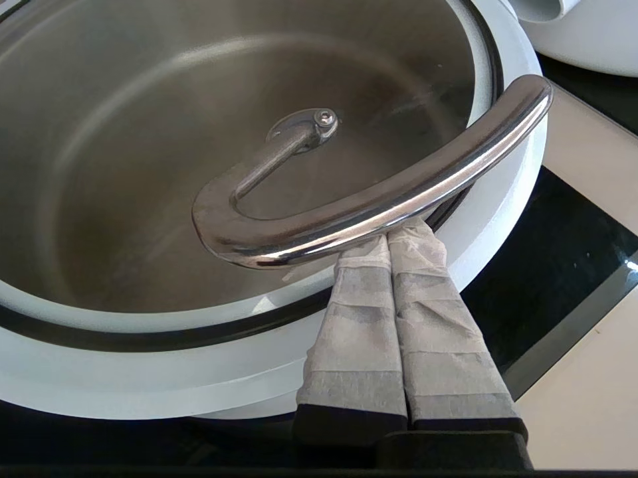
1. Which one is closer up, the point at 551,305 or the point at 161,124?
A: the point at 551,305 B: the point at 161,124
A: the point at 551,305
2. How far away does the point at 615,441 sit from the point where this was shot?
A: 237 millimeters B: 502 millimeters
A: 237 millimeters
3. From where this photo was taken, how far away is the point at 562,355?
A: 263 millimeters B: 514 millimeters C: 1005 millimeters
A: 263 millimeters
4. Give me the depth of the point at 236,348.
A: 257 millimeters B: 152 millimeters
B: 152 millimeters
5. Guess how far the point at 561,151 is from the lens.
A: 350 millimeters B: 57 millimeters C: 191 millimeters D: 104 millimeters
A: 350 millimeters
